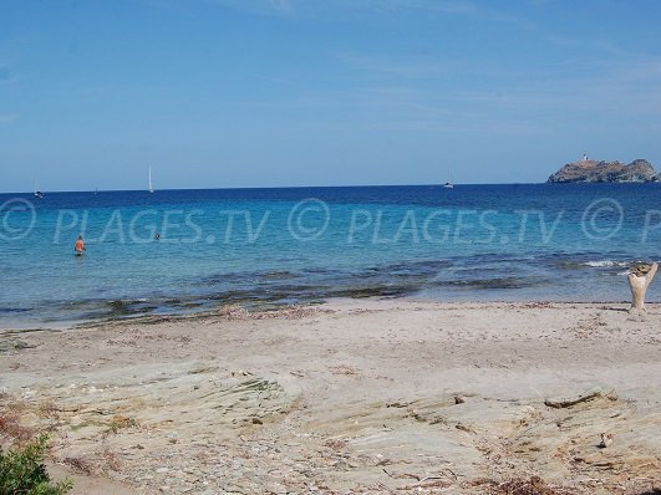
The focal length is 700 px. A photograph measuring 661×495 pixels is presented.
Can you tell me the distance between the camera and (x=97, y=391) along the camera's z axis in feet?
36.3

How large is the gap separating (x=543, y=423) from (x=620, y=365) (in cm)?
522

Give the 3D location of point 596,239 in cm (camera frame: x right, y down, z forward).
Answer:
(1815, -55, 4754)

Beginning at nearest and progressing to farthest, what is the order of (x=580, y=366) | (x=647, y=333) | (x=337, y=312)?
1. (x=580, y=366)
2. (x=647, y=333)
3. (x=337, y=312)

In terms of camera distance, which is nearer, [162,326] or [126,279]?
[162,326]

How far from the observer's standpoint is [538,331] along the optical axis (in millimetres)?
18152

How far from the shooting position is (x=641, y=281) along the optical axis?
66.4 feet

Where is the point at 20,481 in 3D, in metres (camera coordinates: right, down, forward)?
(-2.42, 1.83, 5.53)

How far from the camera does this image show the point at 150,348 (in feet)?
55.7

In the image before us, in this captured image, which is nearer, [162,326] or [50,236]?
[162,326]

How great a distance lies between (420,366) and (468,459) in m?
5.44

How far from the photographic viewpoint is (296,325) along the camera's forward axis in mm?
19599

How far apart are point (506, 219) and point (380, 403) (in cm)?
6317

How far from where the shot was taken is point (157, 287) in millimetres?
29562

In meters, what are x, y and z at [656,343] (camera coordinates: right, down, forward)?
(7.62, 2.26, 16.28)

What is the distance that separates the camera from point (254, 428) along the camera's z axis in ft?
34.7

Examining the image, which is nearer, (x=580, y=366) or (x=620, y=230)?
(x=580, y=366)

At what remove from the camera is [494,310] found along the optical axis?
70.5 feet

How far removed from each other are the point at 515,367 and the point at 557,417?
391 cm

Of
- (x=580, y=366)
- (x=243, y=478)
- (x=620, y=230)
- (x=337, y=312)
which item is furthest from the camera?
(x=620, y=230)

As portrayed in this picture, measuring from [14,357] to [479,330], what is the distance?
11367 millimetres

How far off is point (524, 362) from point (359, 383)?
3.75m

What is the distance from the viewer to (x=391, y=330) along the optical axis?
18473 mm
